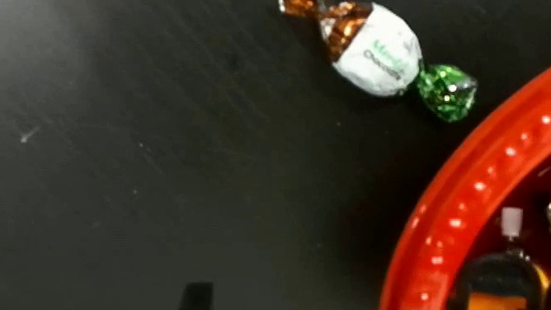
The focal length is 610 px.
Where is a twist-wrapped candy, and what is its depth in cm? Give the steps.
Pixel: (369, 39)
Edge pixels: (353, 82), (401, 19)
Size in the image = sqrt((401 - 353)^2 + (82 - 19)^2) = 79 px
Actual size ≈ 2.1 cm
Distance = focal length * actual size / size in the image = 610 * 2.1 / 79 = 16.2 cm
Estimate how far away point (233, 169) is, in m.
0.195
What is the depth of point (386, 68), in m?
0.171
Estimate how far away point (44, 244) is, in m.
0.201
